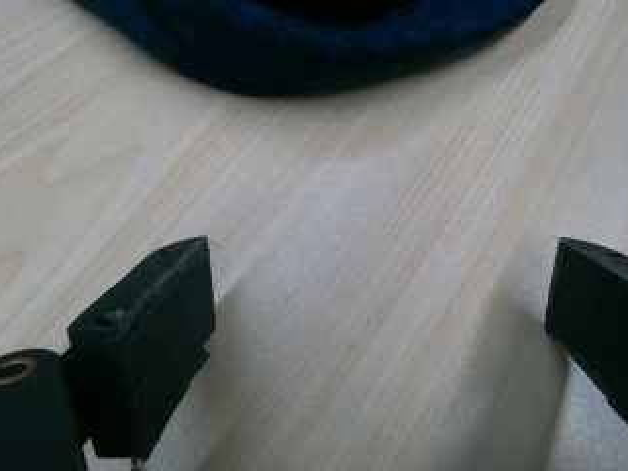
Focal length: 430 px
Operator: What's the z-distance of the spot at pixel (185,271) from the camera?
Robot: 7.9 centimeters.
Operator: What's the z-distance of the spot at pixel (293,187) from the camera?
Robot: 12.6 centimeters.
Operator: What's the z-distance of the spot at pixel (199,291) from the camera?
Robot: 8.4 centimeters.
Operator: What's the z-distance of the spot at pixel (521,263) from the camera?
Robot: 11.1 centimeters.
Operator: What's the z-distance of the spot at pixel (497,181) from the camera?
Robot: 12.3 centimeters.
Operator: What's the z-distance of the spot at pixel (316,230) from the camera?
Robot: 11.9 centimeters.
